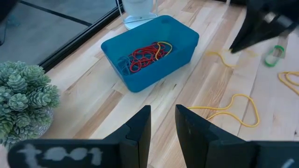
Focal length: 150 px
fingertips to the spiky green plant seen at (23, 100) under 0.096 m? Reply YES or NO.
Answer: NO
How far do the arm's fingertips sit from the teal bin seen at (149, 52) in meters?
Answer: 0.294 m
